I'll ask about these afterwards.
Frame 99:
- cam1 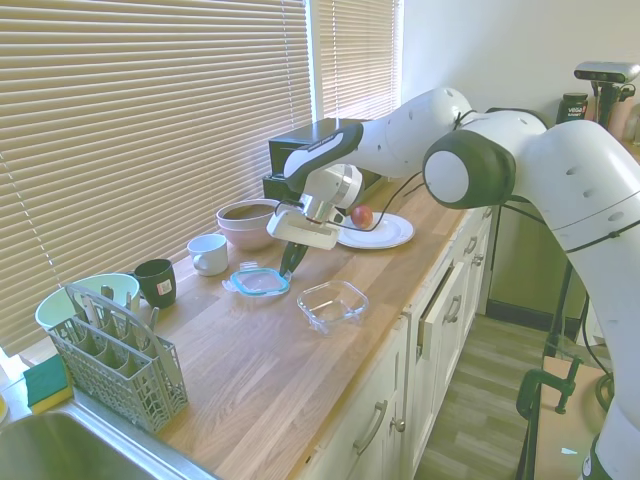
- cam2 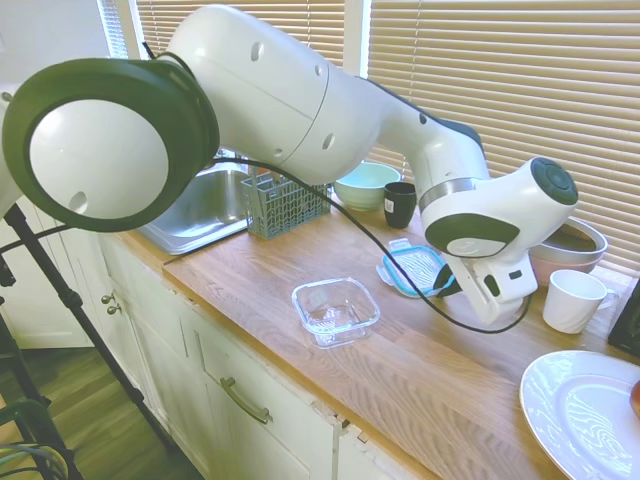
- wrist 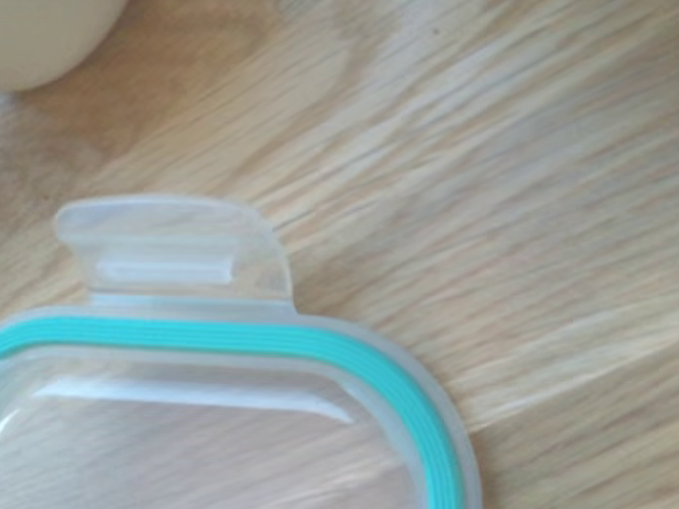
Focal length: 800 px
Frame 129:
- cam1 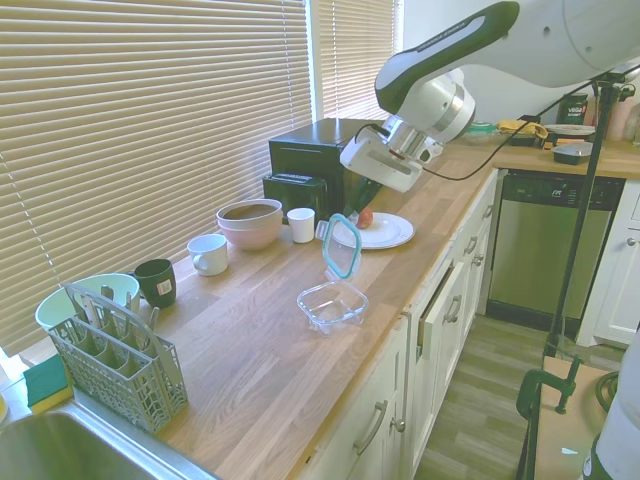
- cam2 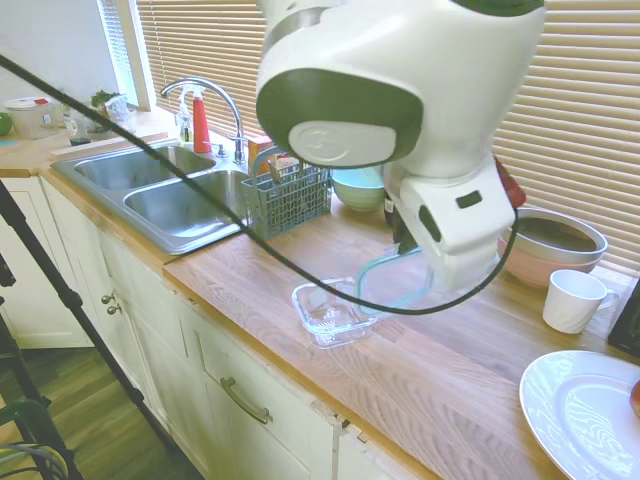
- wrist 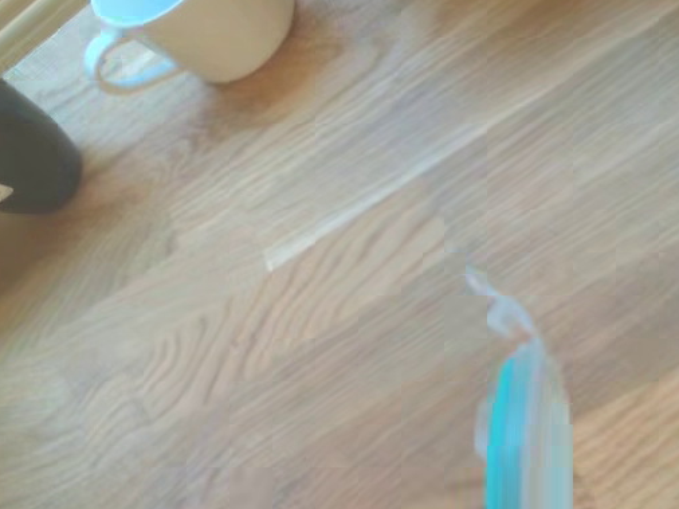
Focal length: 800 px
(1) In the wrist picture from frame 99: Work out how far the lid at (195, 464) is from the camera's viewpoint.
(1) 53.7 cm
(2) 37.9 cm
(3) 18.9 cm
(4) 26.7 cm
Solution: 3
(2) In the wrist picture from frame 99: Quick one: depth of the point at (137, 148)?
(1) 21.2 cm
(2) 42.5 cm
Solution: 1
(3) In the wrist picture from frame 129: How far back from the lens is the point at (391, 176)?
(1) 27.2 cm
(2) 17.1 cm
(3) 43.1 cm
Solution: 3
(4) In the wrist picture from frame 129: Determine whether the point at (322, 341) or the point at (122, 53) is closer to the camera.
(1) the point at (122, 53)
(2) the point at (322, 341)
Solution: 2
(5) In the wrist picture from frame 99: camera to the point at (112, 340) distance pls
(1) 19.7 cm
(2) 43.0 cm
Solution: 1
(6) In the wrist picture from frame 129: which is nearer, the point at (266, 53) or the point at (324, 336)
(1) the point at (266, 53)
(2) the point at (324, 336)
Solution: 2
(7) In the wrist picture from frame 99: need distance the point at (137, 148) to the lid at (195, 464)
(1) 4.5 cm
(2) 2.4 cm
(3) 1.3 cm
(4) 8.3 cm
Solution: 4
